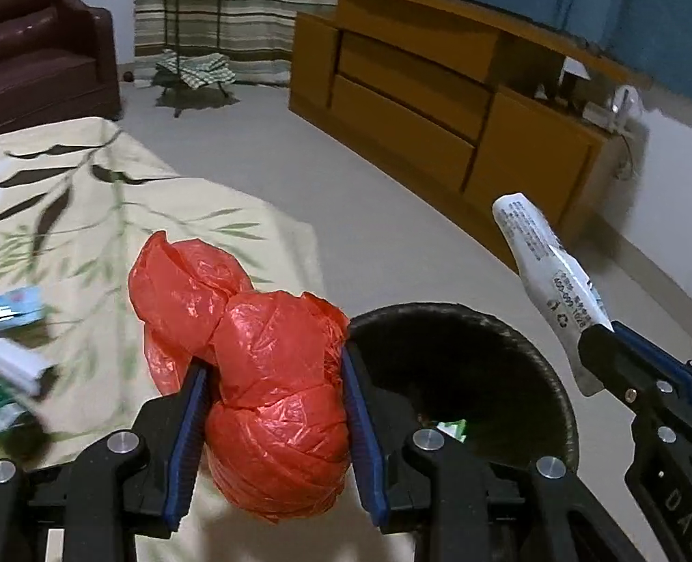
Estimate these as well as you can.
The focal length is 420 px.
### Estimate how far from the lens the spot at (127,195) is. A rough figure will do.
Close to 26 centimetres.

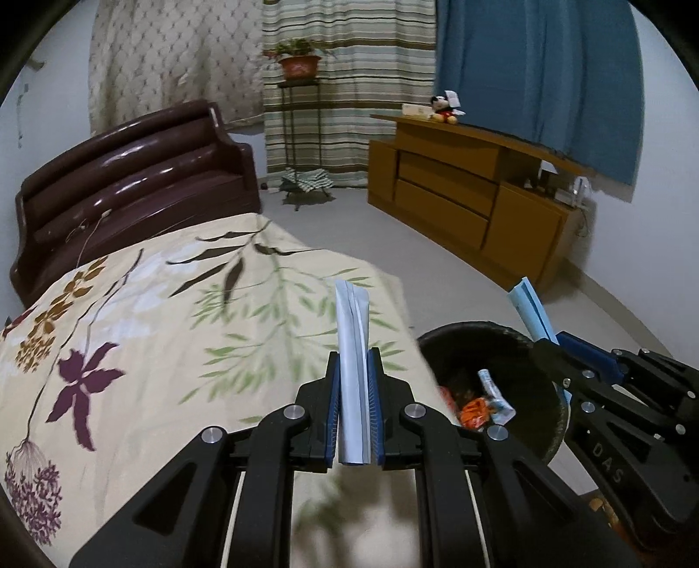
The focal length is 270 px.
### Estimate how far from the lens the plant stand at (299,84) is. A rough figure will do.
Close to 139 centimetres.

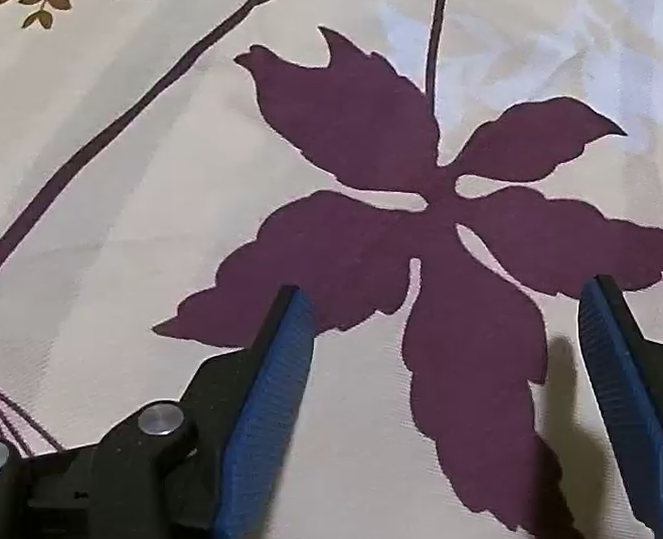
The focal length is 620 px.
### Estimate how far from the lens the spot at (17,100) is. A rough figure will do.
Close to 16 centimetres.

